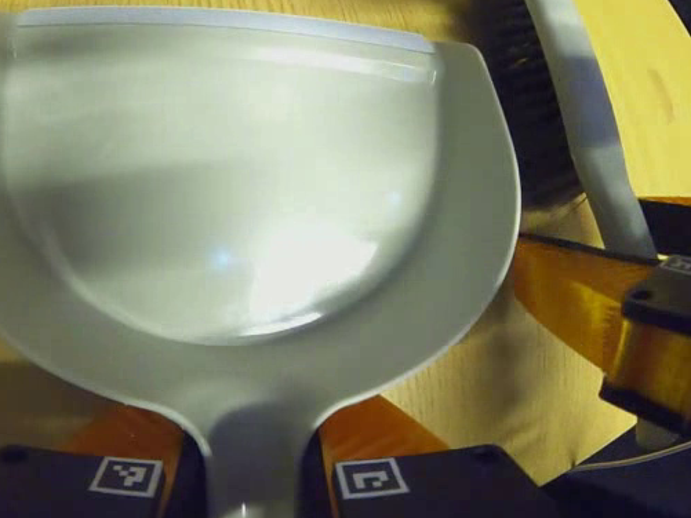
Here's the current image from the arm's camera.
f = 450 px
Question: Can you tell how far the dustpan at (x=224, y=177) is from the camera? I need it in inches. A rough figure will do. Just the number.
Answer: 6

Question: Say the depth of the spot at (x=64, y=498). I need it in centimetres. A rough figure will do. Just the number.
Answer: 6

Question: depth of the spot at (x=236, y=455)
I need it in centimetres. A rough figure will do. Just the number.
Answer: 10

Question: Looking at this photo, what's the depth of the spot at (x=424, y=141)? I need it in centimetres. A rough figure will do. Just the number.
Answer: 17

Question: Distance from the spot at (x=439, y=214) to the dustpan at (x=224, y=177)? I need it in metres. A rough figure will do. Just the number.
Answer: 0.08

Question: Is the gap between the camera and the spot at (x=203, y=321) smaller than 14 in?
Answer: Yes.

